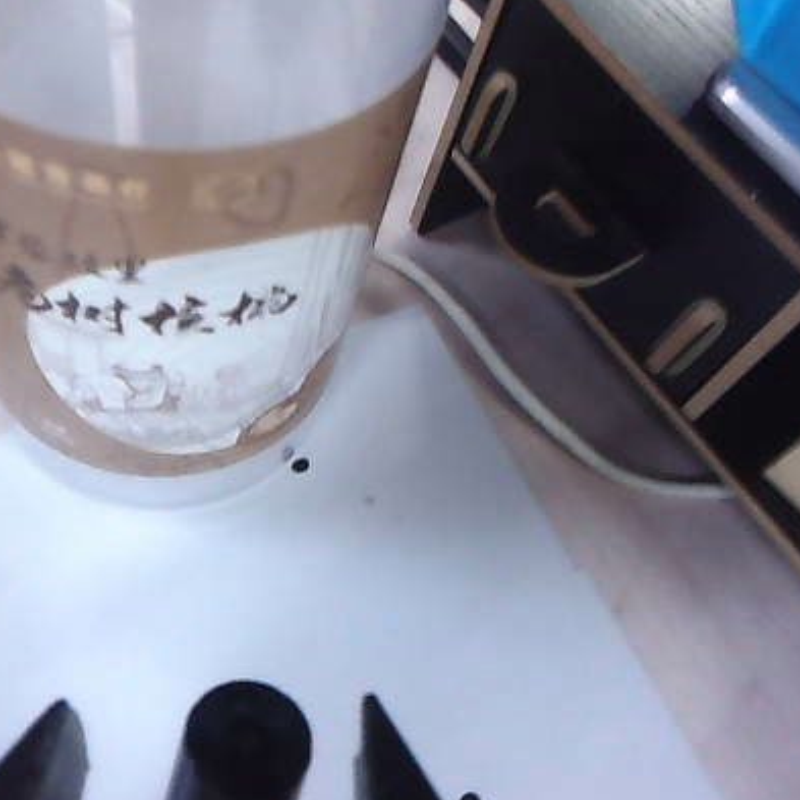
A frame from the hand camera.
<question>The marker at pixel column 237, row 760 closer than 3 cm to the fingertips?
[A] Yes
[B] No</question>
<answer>A</answer>
